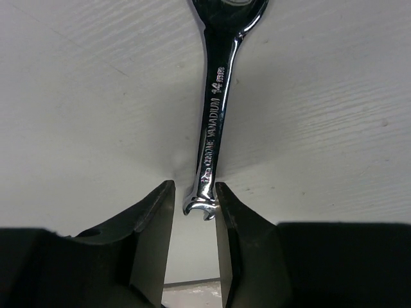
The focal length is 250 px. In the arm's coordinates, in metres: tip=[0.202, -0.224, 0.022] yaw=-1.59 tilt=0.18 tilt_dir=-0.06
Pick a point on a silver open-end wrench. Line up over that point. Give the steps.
Silver open-end wrench: at (215, 102)
Going straight down, the gripper lands at: (194, 183)
Error right in the picture ~ 0.011 m
Error up in the picture ~ 0.054 m
Picture right, in the arm's axes = (cos(yaw), sin(yaw)) = (cos(-1.59), sin(-1.59)) = (-0.019, -1.000)
Picture up, in the arm's axes = (-sin(yaw), cos(yaw)) = (1.000, -0.019)
Move = error right * picture right + error up * picture up = 0.011 * (-0.019, -1.000) + 0.054 * (1.000, -0.019) = (0.054, -0.012) m
Target = tip + move = (0.202, -0.224) + (0.054, -0.012) = (0.256, -0.236) m
Length of the move = sqrt(0.054**2 + (-0.012)**2) = 0.055 m
Lined up before the move (within 0.02 m)? 0.055 >= 0.02, so no
